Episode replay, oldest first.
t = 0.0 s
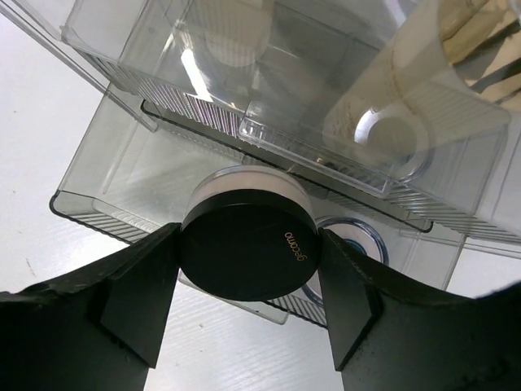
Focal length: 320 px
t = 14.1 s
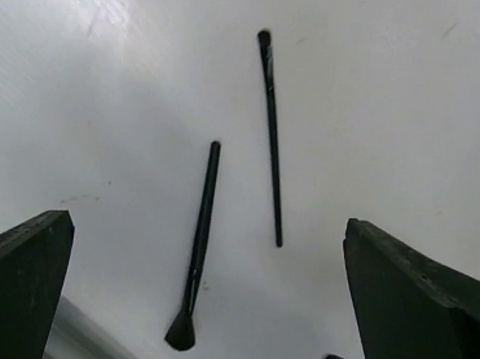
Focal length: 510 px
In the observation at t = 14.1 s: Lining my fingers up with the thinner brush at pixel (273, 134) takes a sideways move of 0.04 metres to the right.
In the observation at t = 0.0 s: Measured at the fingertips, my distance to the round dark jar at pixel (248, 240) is 0.02 metres.
